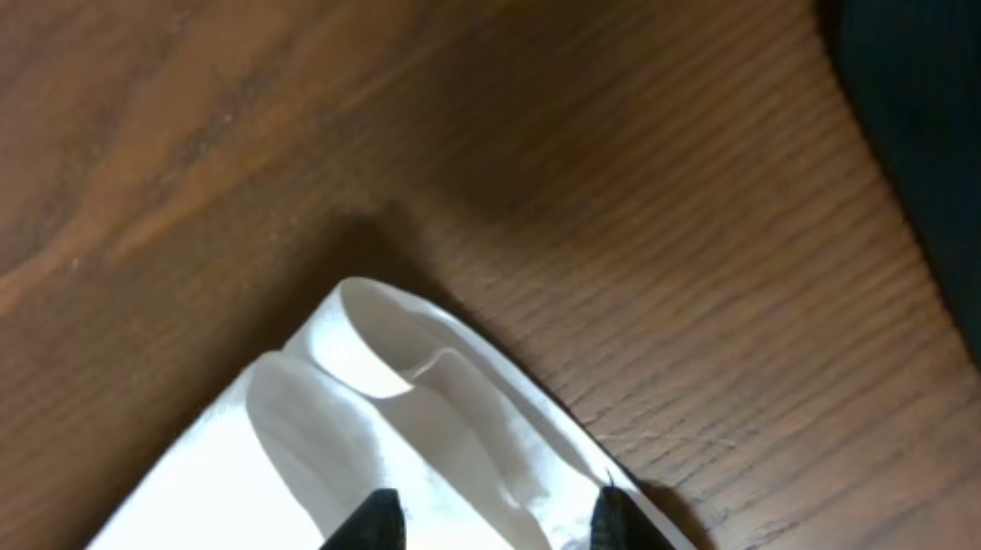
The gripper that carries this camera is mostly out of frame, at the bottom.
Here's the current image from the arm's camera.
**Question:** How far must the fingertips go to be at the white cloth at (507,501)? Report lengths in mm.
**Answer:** 68 millimeters.

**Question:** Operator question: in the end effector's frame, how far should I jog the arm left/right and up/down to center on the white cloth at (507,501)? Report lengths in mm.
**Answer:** 2 millimeters to the right; 41 millimeters down.

